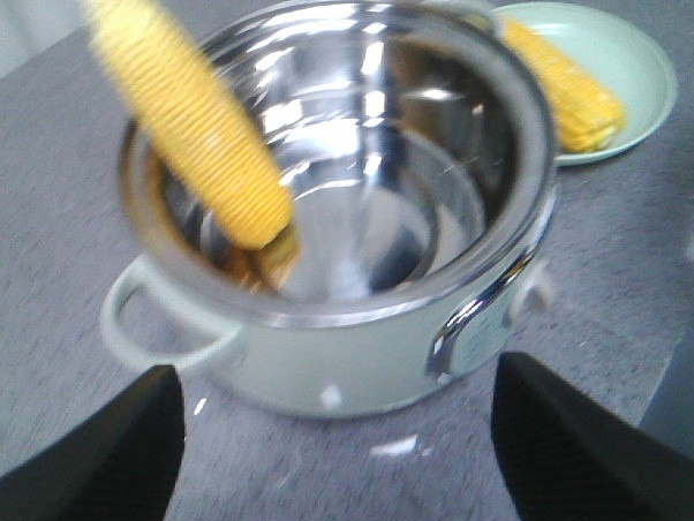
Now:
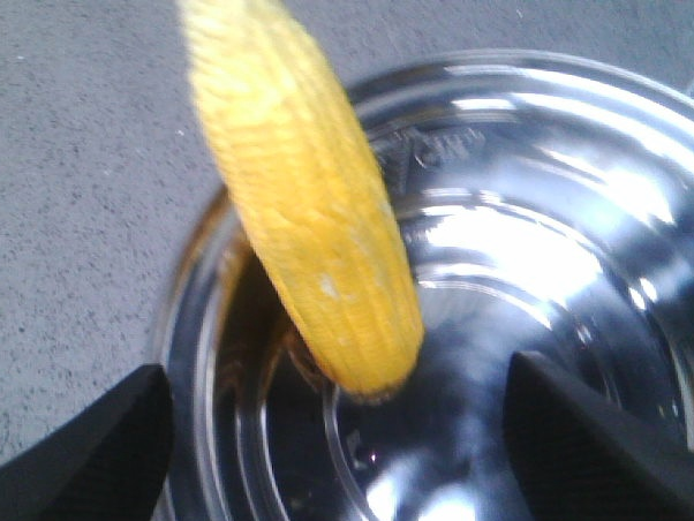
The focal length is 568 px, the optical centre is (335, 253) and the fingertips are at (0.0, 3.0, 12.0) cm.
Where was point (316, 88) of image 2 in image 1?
[162, 14]
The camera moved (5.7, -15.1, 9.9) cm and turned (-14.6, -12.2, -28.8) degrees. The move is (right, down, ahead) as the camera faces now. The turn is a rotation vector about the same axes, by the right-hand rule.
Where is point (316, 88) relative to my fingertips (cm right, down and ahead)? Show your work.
Same point in image 1: (162, 14)
Lens distortion: small
Without the rotation = (162, 14) rotated by (14.6, 12.2, 28.8) degrees = (459, -203)
Shift in y = -203 − 88 = -291 px
Pixels from centre = -203 − 253 = -456 px
Depth = (focal length × move down − pixels from centre × move ahead) / shift = (568 × (-15.1) − (-456) × 9.9) / (-291) = (-8576.8 − (-4514.4)) / (-291) = -4062.4 / (-291) = 14.0 cm
Right of the camera = (x − centre x) × depth / focal length = (316 − 335) × 14.0 / 568 = -0.5 cm
Down from the camera = (y − centre y) × depth / focal length = (88 − 253) × 14.0 / 568 = -4.1 cm
From the fingertips = (right, down, depth) − fingertips = (-0.5, -4.1, 14.0) − (0.0, 3.0, 12.0) = (-0.5, -7.1, 2.0) cm
Between the fingers? no
